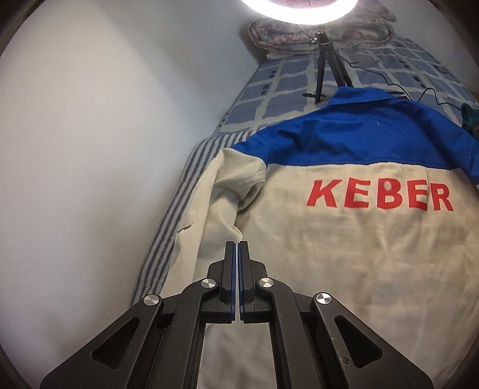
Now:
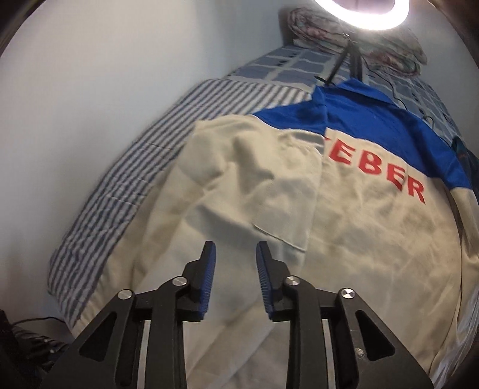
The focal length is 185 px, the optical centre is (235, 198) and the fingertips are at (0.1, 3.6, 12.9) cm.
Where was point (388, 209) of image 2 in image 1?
[415, 241]
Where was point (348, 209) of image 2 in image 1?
[374, 262]
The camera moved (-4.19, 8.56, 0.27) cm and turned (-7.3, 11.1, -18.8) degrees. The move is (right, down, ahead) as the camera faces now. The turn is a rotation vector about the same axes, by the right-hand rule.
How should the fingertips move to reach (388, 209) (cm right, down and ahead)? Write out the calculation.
Match in image 1: (415, 241)
Lens distortion: too large to triangulate
Estimated depth ~ 19.1 cm
Right of the camera ~ 21.2 cm
Down from the camera ~ 1.5 cm
Offset = (right, down, depth) - fingertips = (21.2, 1.5, 19.1) - (0.1, 3.6, 12.9) = (21.1, -2.1, 6.2) cm
Between the fingers? no
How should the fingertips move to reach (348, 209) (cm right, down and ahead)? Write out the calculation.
Match in image 1: (374, 262)
Lens distortion: too large to triangulate
Estimated depth ~ 20.4 cm
Right of the camera ~ 14.5 cm
Down from the camera ~ 1.4 cm
Offset = (right, down, depth) - fingertips = (14.5, 1.4, 20.4) - (0.1, 3.6, 12.9) = (14.4, -2.2, 7.5) cm
Between the fingers? no
